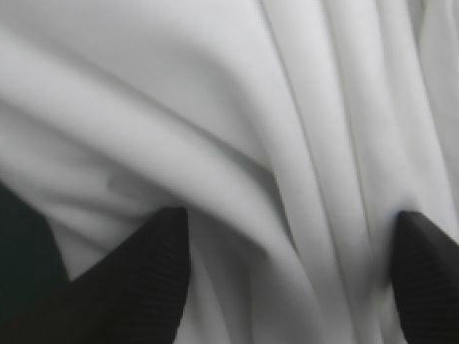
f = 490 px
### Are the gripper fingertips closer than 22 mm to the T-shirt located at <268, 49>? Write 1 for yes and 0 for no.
0

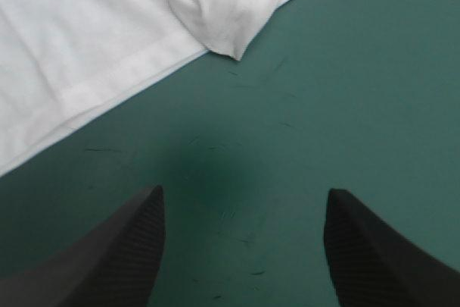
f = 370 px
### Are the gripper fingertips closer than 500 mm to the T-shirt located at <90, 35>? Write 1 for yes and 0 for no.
1

